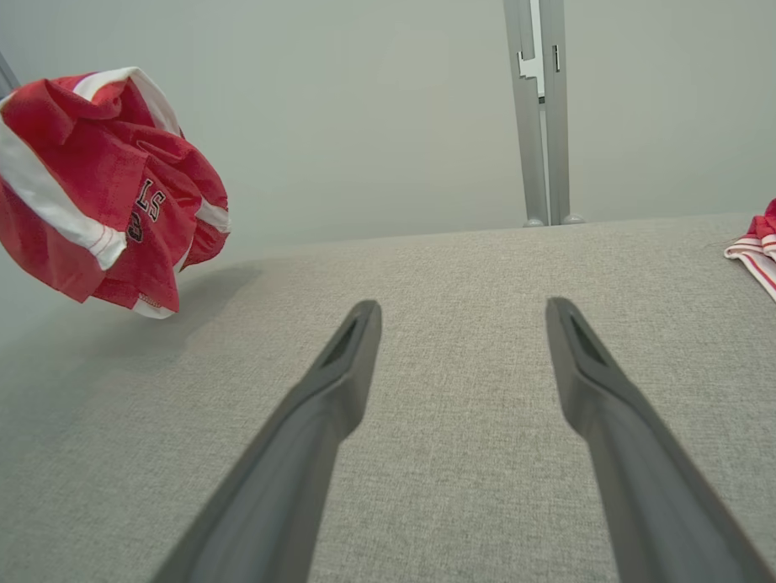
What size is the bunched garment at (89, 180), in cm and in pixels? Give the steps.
Physical size ≈ 18.0 cm
Opposite edges: (25, 85), (177, 309)
Apparent size = √((177 - 25)² + (309 - 85)²) = 271 px
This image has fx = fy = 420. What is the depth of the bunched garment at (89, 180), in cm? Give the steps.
Depth = focal length · physical size / apparent size = 420 · 18.0 / 271 = 27.9 cm
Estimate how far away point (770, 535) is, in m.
0.155
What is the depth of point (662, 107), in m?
0.586
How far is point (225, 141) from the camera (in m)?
0.762
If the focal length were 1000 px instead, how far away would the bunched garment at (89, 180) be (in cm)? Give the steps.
Depth = focal length · physical size / apparent size = 1000 · 18.0 / 271 = 66.4 cm
